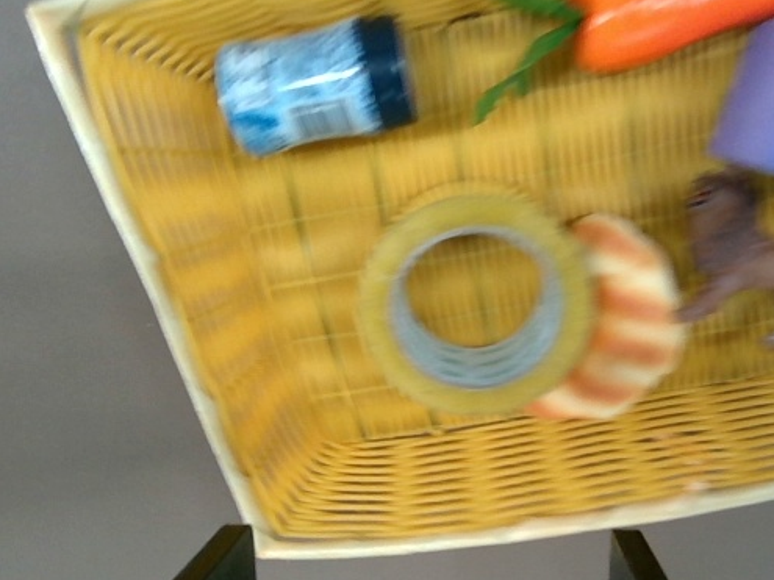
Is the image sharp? No, it's blurry
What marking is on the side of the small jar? It has a barcode printed on its label.
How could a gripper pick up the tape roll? Pinch its ring wall, one finger in the hole
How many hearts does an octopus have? Three
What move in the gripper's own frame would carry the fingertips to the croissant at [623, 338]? 8.6 centimetres right, 3.5 centimetres up and 14.8 centimetres forward
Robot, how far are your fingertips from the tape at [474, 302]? 18.9 centimetres
